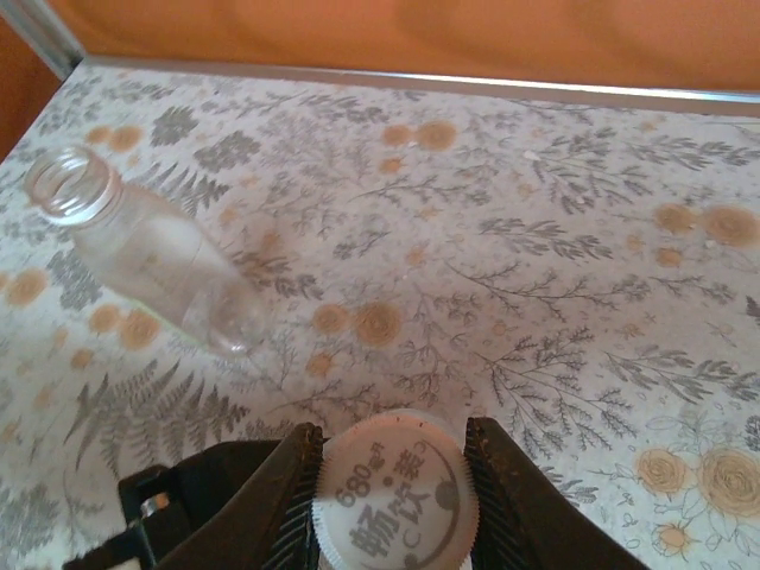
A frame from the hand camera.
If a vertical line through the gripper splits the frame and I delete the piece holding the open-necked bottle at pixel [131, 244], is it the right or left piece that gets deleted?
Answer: left
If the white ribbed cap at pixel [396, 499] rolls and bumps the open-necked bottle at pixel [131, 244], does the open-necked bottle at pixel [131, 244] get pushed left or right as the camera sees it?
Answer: left
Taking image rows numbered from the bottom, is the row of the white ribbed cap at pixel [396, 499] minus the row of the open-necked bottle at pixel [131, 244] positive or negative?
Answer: negative
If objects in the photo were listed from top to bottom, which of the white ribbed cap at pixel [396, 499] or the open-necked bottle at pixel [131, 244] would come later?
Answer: the white ribbed cap
